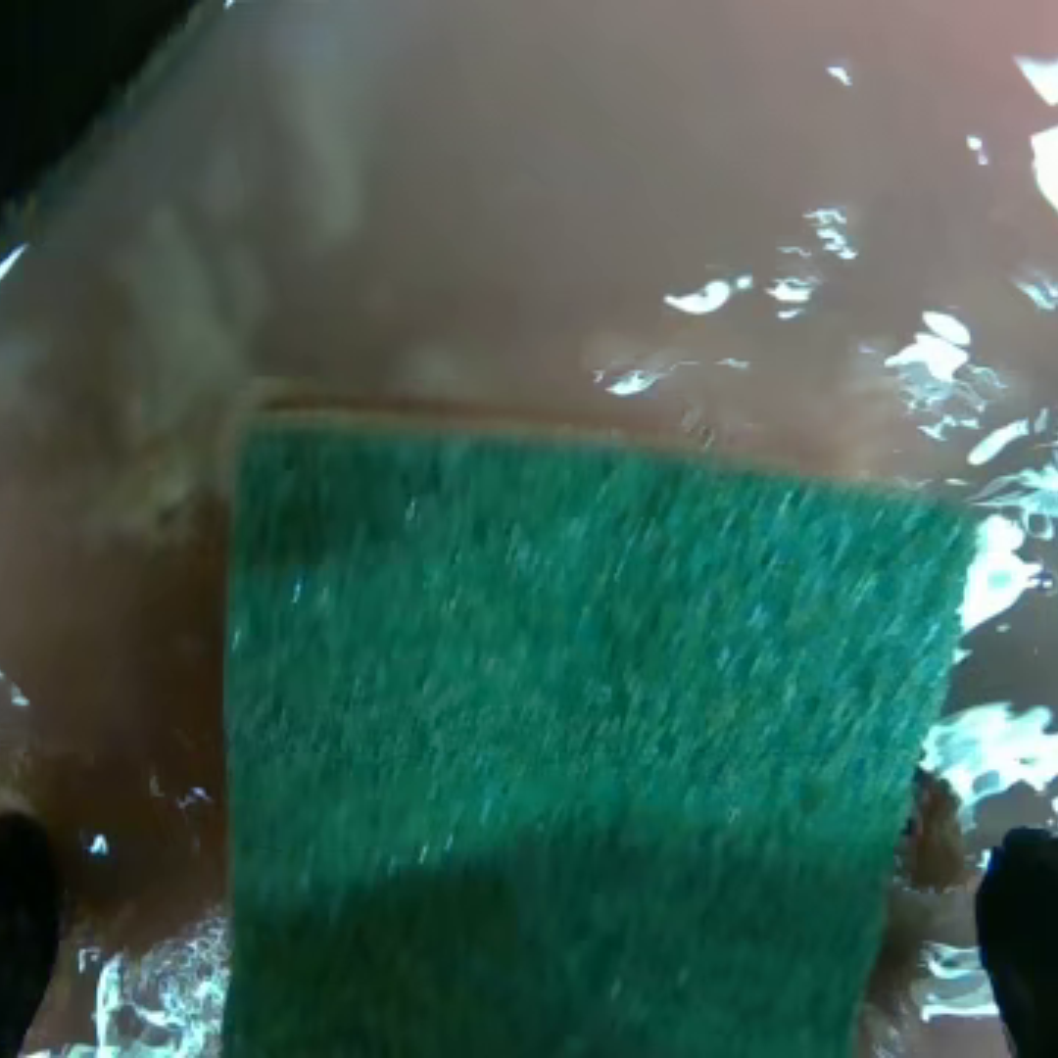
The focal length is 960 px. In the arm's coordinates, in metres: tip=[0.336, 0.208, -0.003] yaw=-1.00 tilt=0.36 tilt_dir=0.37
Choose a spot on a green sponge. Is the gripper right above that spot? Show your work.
Green sponge: pixel (592, 650)
Where the gripper would land: (509, 869)
Gap right in the image ≈ 0.008 m
Gap up in the image ≈ 0.023 m
Image right, in the arm's axes = (cos(yaw), sin(yaw)) = (cos(-1.00), sin(-1.00)) = (0.540, -0.841)
Image up, in the arm's axes = (-sin(yaw), cos(yaw)) = (0.841, 0.540)
Move = gap right × image right + gap up × image up = 0.008 × (0.540, -0.841) + 0.023 × (0.841, 0.540) = (0.024, 0.006) m
New position = tip + move = (0.336, 0.208) + (0.024, 0.006) = (0.360, 0.214) m
Length of the move = √(0.024² + 0.006²) = 0.025 m
Lined up (within 0.02 m)? 0.025 ≥ 0.02, so no
